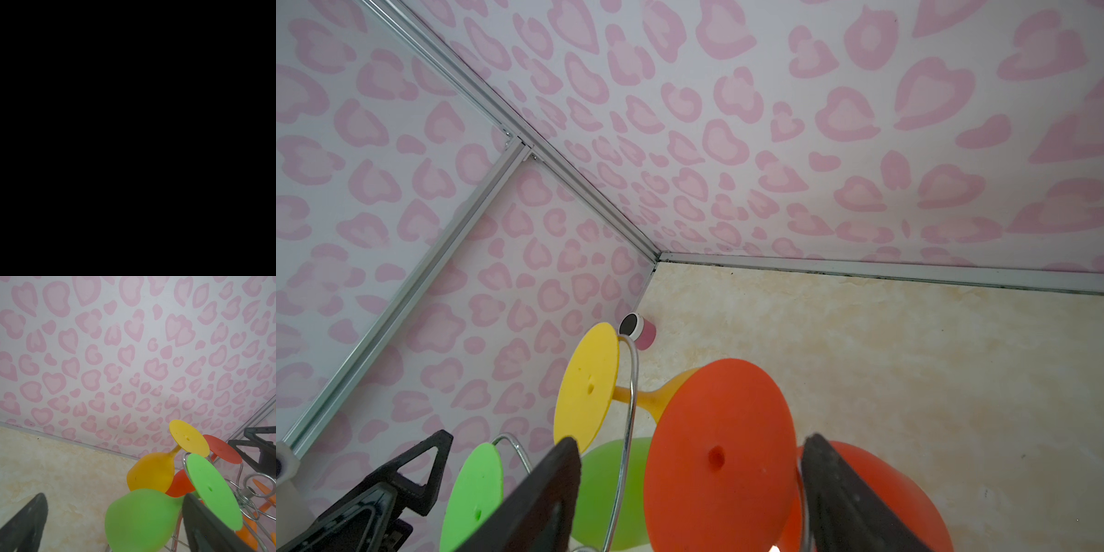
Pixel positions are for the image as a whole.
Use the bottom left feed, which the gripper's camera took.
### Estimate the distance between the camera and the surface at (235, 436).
approx. 89.5 cm

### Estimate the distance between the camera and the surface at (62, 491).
approx. 41.3 cm

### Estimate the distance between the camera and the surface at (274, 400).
approx. 81.8 cm

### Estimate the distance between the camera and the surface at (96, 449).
approx. 62.4 cm

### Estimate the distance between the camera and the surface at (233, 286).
approx. 51.6 cm

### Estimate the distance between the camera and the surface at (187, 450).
approx. 25.8 cm

